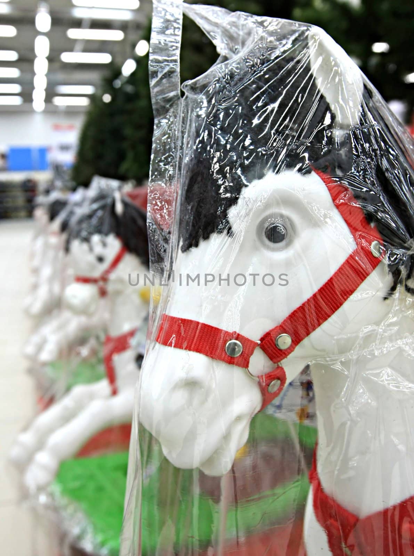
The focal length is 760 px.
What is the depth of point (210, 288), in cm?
72.3
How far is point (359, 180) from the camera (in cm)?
73.1
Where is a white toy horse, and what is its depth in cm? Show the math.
Pixel: (97, 277)
Endpoints: (44, 486), (128, 201)
Apparent size = √((128 − 44)² + (486 − 201)²) = 297 px
Physical size ≈ 52.0 cm
Distance from the camera = focal length × physical size / apparent size = 760 × 52.0 / 297 = 133.1 cm
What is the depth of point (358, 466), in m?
0.75
